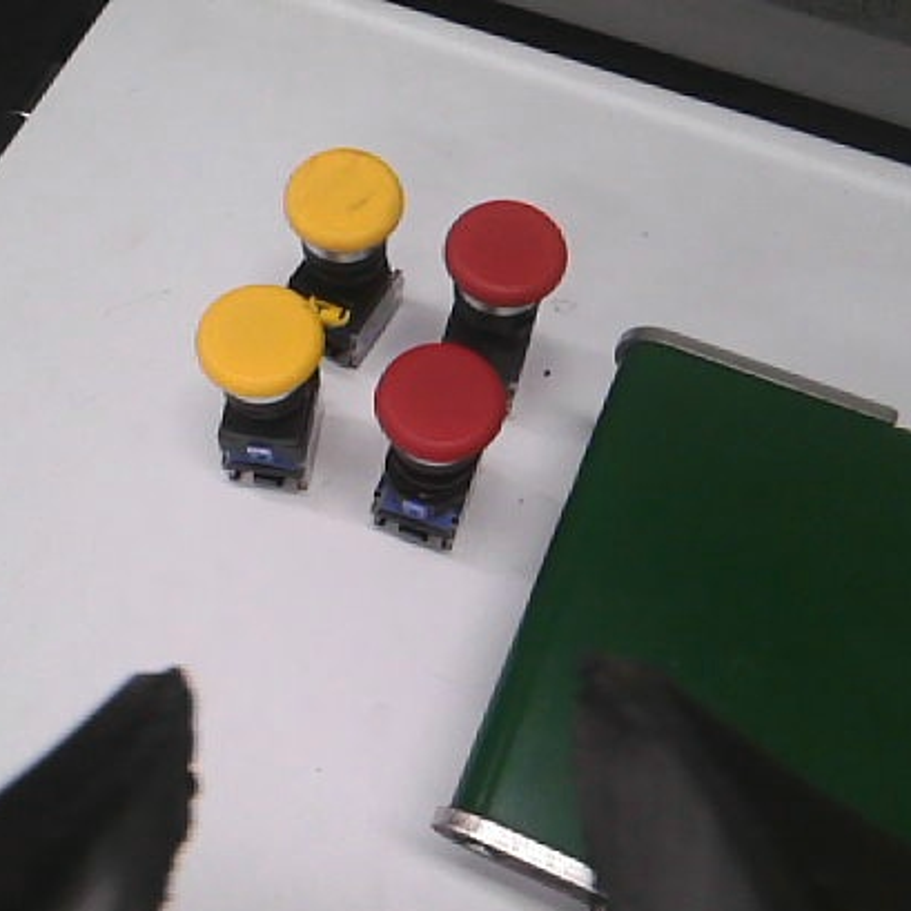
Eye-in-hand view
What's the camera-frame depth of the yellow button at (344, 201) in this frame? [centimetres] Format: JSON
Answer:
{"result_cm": 34.6}
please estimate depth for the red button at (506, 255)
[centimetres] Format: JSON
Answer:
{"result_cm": 34.0}
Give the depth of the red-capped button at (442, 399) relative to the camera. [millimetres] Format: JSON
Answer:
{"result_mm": 318}
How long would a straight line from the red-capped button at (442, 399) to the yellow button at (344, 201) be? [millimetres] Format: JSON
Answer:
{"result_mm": 76}
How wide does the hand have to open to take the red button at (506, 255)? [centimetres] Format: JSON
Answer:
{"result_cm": 3.7}
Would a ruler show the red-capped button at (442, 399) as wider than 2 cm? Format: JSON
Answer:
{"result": true}
